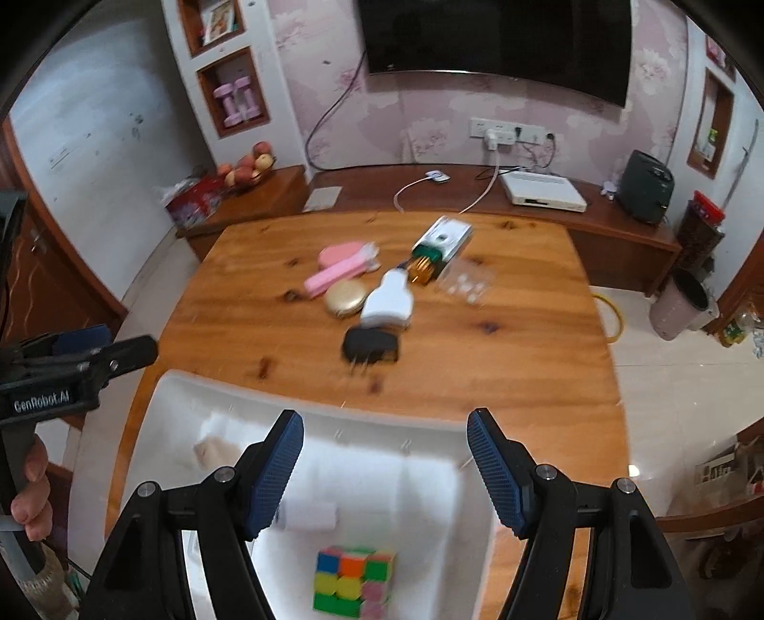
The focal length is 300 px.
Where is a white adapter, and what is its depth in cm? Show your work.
Position in the image: (389, 298)
Endpoints: (367, 296), (413, 298)
Size in the image = √((413 - 367)² + (298 - 296)²) = 46 px
True size ≈ 5.4 cm
Distance from the camera = focal length × true size / size in the image = 300 × 5.4 / 46 = 35.2 cm
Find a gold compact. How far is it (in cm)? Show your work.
Position in the image: (346, 297)
Endpoints: (327, 310), (365, 286)
Size in the image = √((365 - 327)² + (310 - 286)²) = 45 px
True size ≈ 5.6 cm
Distance from the camera = focal length × true size / size in the image = 300 × 5.6 / 45 = 37.3 cm
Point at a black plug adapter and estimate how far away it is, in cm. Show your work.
Position in the image: (370, 348)
Endpoints: (341, 346), (399, 346)
Size in the image = 399 - 341 = 58 px
True size ≈ 6.1 cm
Distance from the camera = focal length × true size / size in the image = 300 × 6.1 / 58 = 31.6 cm
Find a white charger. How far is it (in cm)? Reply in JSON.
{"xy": [308, 515], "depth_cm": 21.7}
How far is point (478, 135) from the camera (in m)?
0.995
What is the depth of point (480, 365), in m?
0.304
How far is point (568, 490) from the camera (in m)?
0.062
